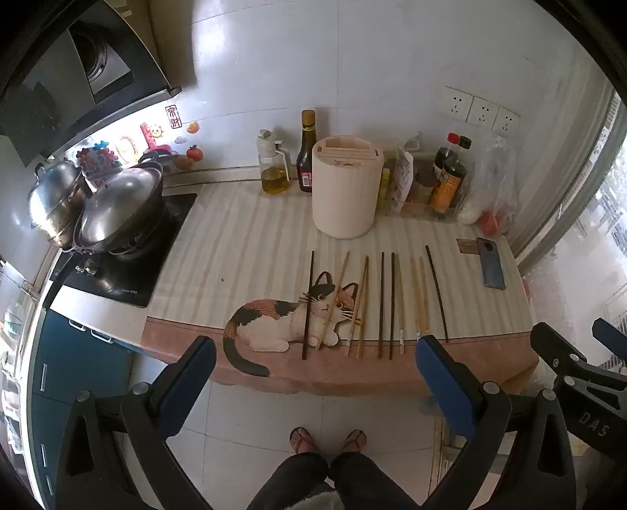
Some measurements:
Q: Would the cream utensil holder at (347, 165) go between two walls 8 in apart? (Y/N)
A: Y
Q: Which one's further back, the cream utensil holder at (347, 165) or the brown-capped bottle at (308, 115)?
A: The brown-capped bottle
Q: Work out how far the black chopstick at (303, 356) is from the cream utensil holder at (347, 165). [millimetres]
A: 351 mm
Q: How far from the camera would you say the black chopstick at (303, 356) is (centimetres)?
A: 41.2 cm
